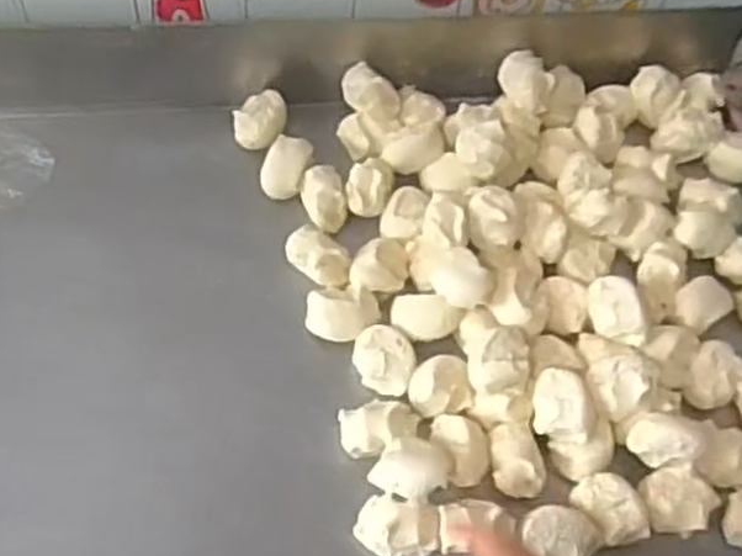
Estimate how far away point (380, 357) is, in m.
0.722
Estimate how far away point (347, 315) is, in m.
0.740
